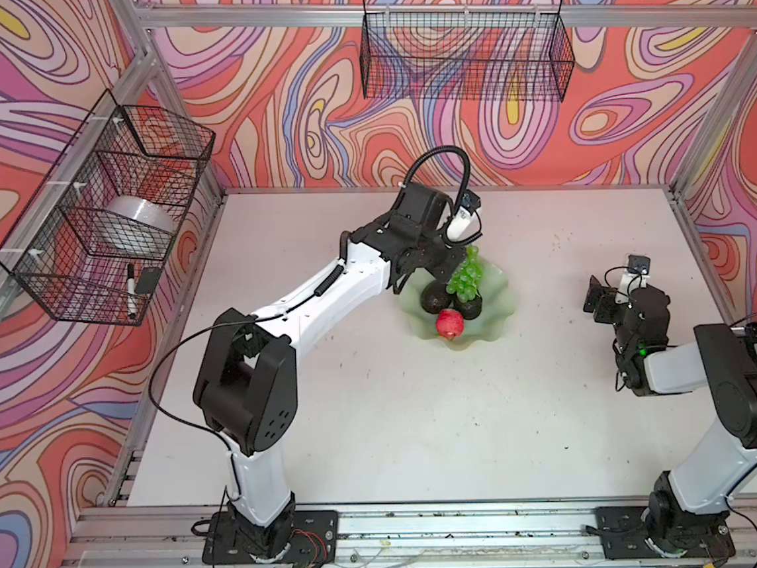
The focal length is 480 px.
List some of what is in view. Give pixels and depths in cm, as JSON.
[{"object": "aluminium front rail", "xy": [517, 543], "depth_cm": 74.8}]
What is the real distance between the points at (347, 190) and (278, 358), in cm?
85.2
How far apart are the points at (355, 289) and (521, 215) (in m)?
0.705
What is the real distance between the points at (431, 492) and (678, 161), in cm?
98.4
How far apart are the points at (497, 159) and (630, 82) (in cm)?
34.2
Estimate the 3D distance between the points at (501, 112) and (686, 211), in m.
0.571
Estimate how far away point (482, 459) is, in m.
0.832
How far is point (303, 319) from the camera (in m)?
0.514
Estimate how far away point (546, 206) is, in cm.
120.9
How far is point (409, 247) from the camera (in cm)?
64.8
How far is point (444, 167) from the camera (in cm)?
123.3
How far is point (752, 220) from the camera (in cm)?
100.7
